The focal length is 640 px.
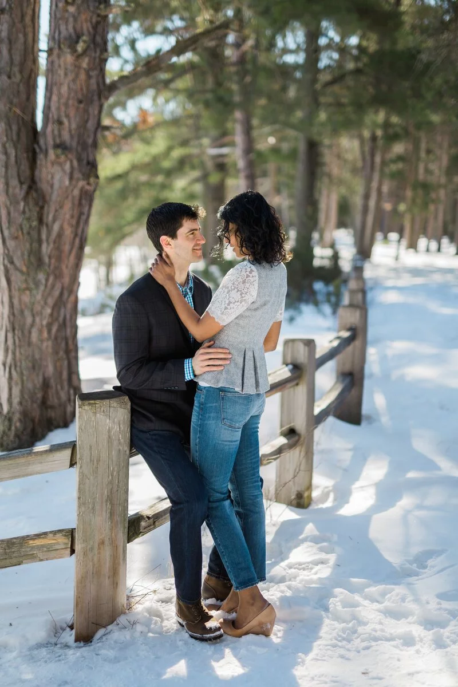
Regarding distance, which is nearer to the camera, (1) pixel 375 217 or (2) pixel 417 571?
(2) pixel 417 571

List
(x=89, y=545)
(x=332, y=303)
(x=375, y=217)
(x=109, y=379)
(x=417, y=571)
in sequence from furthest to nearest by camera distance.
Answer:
(x=375, y=217) → (x=332, y=303) → (x=109, y=379) → (x=417, y=571) → (x=89, y=545)

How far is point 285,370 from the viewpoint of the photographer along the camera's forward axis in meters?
4.12

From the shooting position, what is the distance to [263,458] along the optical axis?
391 cm

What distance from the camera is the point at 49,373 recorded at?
205 inches

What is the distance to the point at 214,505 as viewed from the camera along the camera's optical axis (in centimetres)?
285

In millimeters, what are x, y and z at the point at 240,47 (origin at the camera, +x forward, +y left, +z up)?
(12633, -221, 5877)

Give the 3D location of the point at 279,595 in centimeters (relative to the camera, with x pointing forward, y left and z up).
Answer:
(321, -26, -127)

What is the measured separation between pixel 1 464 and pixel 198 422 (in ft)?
2.76

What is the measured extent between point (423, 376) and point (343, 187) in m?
26.3

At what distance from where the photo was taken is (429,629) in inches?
114

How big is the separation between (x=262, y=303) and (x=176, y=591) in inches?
57.7

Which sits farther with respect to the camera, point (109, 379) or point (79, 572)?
point (109, 379)

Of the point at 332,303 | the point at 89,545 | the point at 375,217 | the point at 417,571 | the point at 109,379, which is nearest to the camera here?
the point at 89,545

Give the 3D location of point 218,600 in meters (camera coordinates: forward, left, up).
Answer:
(3.18, 0.05, -1.28)

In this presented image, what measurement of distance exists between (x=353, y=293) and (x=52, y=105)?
173 inches

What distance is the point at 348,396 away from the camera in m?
6.19

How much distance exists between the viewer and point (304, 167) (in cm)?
1622

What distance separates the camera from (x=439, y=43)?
888cm

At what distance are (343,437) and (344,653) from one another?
334cm

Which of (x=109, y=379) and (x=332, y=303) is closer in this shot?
(x=109, y=379)

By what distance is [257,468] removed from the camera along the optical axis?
3049mm

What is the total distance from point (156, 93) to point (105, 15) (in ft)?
25.2
